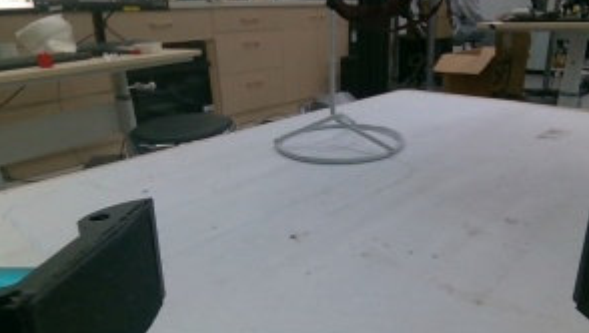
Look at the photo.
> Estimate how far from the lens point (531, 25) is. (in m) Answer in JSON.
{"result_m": 1.88}
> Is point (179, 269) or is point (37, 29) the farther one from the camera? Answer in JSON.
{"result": "point (37, 29)"}
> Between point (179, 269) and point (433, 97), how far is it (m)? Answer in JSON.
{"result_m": 0.54}
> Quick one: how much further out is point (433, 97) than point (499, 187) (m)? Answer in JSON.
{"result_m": 0.34}
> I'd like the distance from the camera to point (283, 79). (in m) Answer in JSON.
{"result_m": 3.35}
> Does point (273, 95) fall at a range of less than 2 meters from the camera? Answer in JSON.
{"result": false}
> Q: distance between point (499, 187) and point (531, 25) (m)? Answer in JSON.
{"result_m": 1.89}
